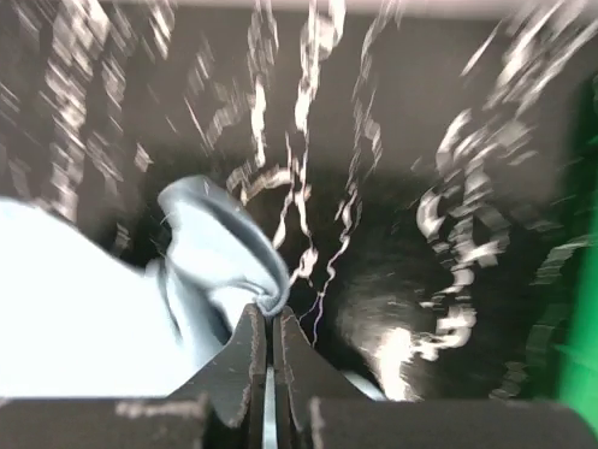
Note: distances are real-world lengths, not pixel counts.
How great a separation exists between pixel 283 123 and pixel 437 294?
16.4cm

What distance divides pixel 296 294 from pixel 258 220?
0.203ft

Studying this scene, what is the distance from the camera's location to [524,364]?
299 millimetres

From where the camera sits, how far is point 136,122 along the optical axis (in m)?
0.389

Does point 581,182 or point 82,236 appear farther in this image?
point 82,236

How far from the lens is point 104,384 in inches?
14.47

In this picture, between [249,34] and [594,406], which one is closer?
[594,406]

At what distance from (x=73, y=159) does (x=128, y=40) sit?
11.1 centimetres

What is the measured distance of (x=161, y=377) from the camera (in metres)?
0.354

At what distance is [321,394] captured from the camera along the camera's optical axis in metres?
0.079

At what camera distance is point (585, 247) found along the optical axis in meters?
0.295

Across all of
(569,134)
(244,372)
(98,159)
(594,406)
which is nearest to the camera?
(244,372)

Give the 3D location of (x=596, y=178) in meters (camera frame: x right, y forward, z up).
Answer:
(0.181, 0.296, 0.027)

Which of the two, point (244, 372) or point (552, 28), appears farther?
point (552, 28)

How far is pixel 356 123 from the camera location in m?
0.339

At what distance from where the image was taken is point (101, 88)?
400 mm

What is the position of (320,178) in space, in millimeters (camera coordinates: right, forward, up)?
(15, 343, 32)

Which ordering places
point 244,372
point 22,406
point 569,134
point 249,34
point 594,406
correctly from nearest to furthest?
point 22,406
point 244,372
point 594,406
point 569,134
point 249,34

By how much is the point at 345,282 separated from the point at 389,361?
0.062 m

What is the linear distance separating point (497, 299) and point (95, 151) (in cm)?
33.5

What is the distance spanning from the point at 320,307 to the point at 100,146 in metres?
0.232

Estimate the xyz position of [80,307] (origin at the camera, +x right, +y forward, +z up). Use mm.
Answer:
(-181, 377, -69)

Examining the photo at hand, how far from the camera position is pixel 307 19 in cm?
35.3
